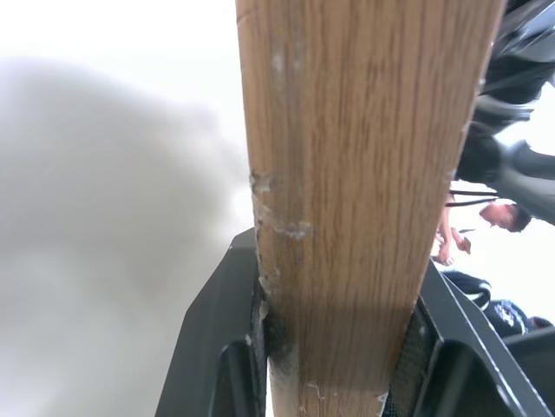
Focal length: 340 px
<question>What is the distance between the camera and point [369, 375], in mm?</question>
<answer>69 mm</answer>
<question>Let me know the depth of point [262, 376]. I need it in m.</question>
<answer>0.062 m</answer>
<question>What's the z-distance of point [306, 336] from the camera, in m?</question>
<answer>0.064 m</answer>
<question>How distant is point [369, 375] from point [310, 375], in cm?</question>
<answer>1.2 cm</answer>
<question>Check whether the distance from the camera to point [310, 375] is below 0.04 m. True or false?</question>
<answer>False</answer>
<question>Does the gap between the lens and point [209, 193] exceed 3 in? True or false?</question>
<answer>True</answer>
